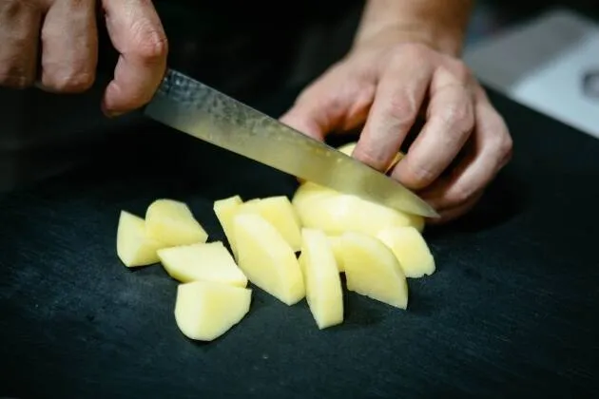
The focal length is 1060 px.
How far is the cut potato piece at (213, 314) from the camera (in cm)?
54.8
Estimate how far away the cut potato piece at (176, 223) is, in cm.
59.1
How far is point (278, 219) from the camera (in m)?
0.594
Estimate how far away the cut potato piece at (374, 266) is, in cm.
57.4
